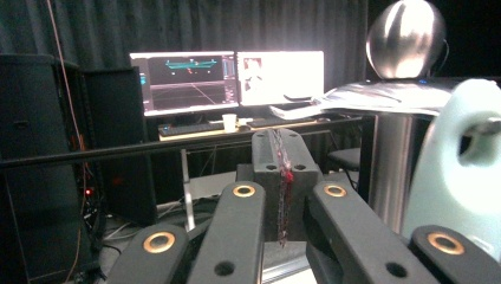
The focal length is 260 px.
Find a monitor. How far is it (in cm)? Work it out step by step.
Pixel: (188, 79)
Opposite edges: (141, 84), (236, 79)
Size in the image = √((236 − 141)² + (84 − 79)²) = 95 px
Real size ≈ 55.3 cm
Depth = focal length × real size ÷ size in the image = 260 × 55.3 ÷ 95 = 151.3 cm
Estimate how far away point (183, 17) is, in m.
1.843
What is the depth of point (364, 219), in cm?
6.3
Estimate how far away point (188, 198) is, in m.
1.684
